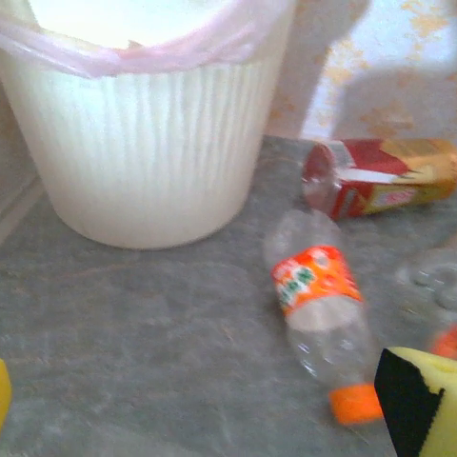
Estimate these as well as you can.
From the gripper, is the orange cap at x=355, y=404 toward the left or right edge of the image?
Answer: right
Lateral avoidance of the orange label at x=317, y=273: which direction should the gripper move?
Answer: left
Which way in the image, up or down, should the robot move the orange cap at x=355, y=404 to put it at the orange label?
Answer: up
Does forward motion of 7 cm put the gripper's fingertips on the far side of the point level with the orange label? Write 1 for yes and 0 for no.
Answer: 0
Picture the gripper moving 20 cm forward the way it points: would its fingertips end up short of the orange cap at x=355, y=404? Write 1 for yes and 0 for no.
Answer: 0
